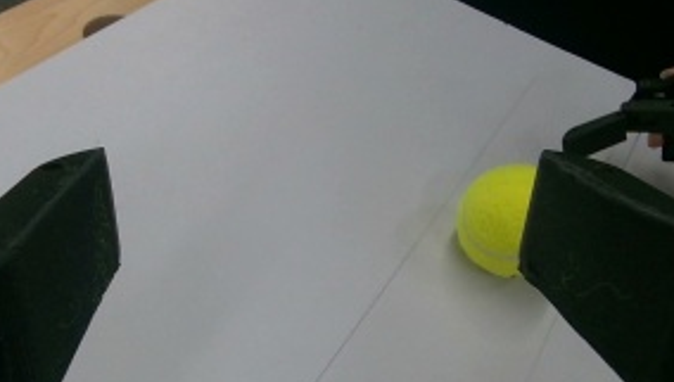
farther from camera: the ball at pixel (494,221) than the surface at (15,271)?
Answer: yes
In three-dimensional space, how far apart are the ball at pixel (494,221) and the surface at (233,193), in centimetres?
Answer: 15.9 cm
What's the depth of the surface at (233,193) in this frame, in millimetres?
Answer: 330 mm
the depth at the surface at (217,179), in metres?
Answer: 0.335 m
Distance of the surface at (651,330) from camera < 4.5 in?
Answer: yes
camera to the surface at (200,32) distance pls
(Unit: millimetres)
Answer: 432 mm
